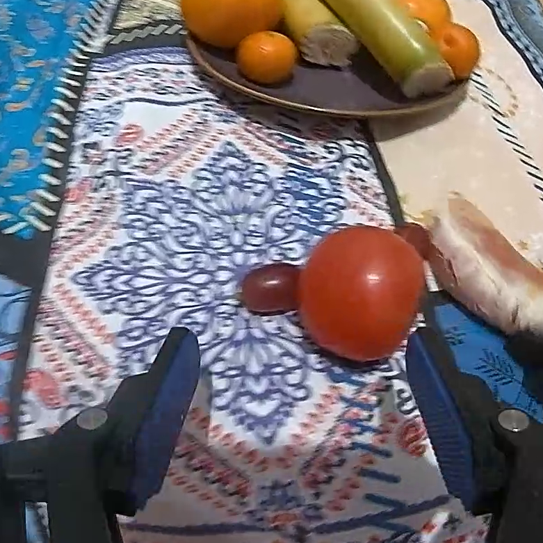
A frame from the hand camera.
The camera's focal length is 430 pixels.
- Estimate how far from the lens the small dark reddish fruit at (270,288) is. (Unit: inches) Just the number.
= 6.7
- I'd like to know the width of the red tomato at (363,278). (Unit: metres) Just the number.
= 0.044
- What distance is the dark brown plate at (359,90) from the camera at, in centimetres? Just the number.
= 25.2
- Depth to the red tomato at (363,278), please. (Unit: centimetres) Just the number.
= 14.3
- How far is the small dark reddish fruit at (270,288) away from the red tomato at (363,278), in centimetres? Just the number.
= 4.3
